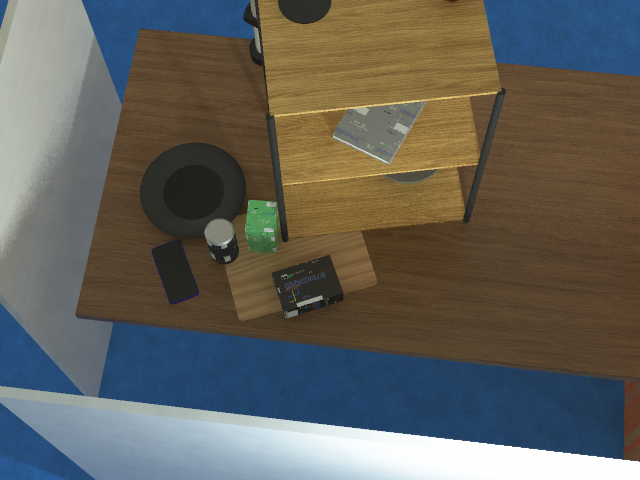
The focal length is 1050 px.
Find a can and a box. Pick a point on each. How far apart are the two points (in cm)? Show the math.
Can: pixel (222, 241), depth ≈ 229.7 cm
Box: pixel (307, 286), depth ≈ 232.6 cm
Offset in the image plane ≈ 21.1 cm
Depth offset = 232.6 − 229.7 = 2.9 cm
Straight-line distance = √(offset in the image plane² + depth offset²) = √(21.1² + 2.9²) = 21.3 cm
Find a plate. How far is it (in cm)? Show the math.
Location: (192, 189)
Edge pixels: (146, 215), (237, 164)
Size in pixels = √((237 − 146)² + (215 − 164)²) = 104 px
Real size ≈ 24.8 cm
Depth = focal length × real size / size in pixels = 1050 × 24.8 / 104 = 250.4 cm
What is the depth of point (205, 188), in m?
2.478
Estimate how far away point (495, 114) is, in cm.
196.8
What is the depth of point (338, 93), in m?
1.909
